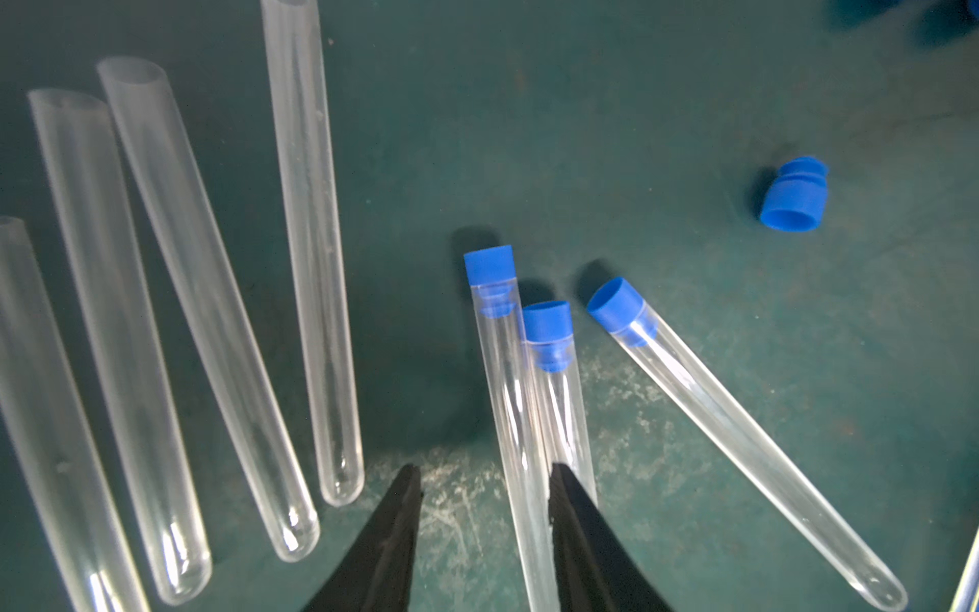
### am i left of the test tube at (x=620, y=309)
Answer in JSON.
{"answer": true}

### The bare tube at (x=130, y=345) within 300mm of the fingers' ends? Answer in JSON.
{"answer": true}

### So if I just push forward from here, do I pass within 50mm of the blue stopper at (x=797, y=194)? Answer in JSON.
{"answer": false}

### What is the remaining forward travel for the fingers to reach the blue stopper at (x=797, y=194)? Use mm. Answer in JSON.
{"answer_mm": 49}

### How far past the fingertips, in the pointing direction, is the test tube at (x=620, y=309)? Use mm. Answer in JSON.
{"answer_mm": 32}

